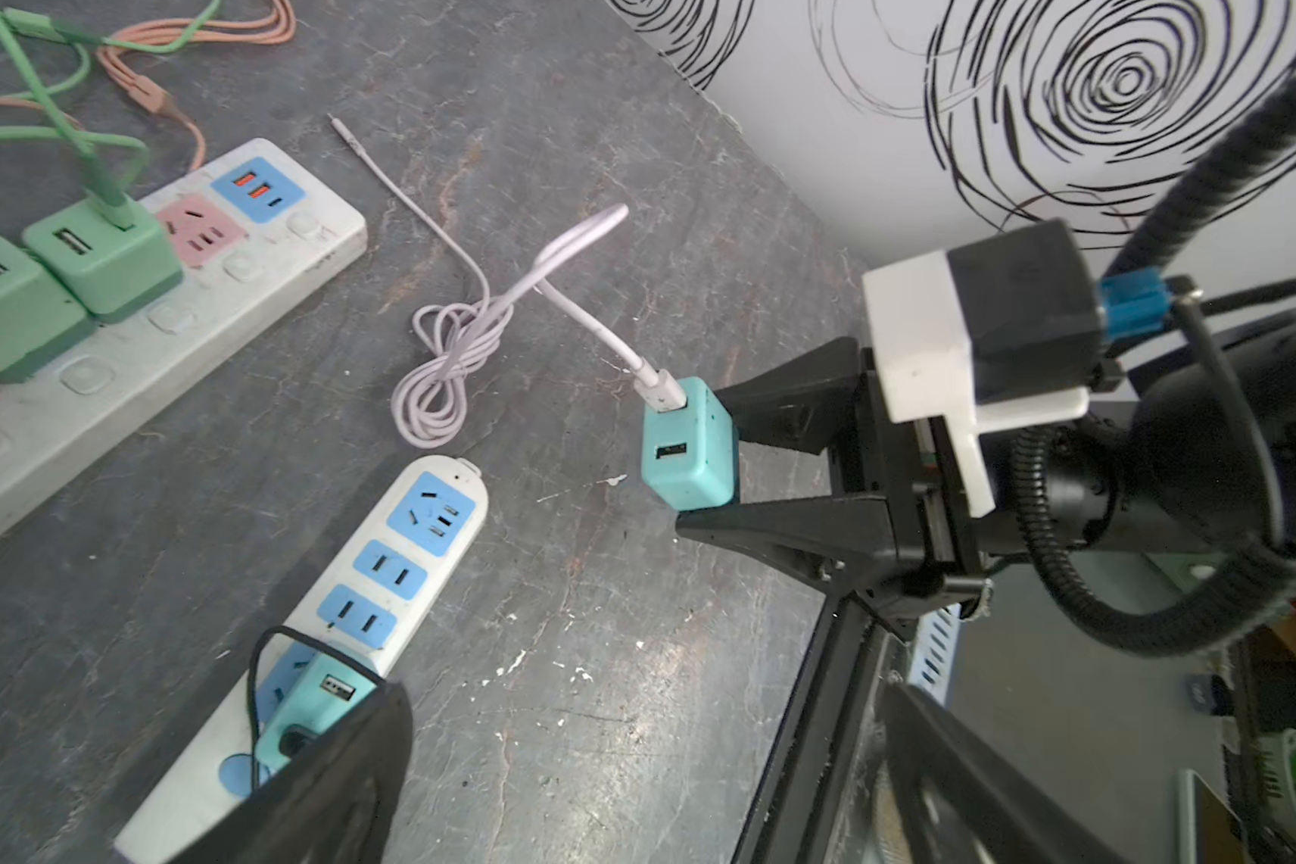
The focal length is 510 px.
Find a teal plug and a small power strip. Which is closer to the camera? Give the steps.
Teal plug: at (691, 445), depth ≈ 18.5 cm
Small power strip: at (374, 594), depth ≈ 25.4 cm
Compare the depths: 18.5 < 25.4
Answer: teal plug
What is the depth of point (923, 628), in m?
0.429
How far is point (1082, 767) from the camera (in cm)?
45.2
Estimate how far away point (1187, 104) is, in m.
0.431
